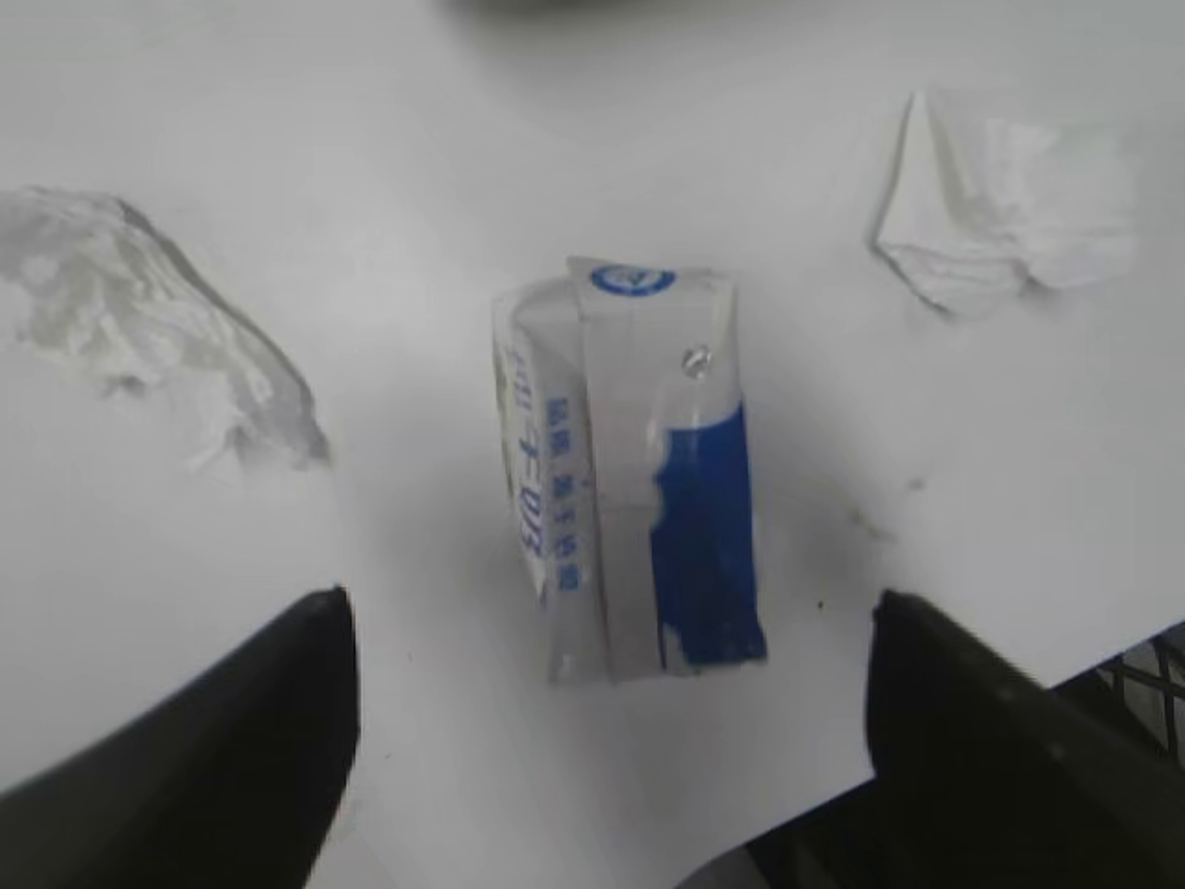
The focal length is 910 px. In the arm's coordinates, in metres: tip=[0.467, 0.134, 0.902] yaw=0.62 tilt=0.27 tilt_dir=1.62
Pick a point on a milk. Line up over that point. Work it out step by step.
Milk: pixel (632, 489)
Going straight down, the gripper lands at: (582, 585)
Error right in the picture: about 0.008 m
Error up in the picture: about 0.016 m
Picture right, in the arm's axes = (cos(yaw), sin(yaw)) = (cos(0.62), sin(0.62)) = (0.814, 0.581)
Picture up, in the arm's axes = (-sin(yaw), cos(yaw)) = (-0.581, 0.814)
Move = error right * picture right + error up * picture up = 0.008 * (0.814, 0.581) + 0.016 * (-0.581, 0.814) = (-0.003, 0.018) m
New position = tip + move = (0.467, 0.134) + (-0.003, 0.018) = (0.464, 0.152) m
Length of the move = sqrt((-0.003)^2 + 0.018^2) = 0.018 m
Lined up already (within 0.02 m)? 0.018 < 0.02, so yes
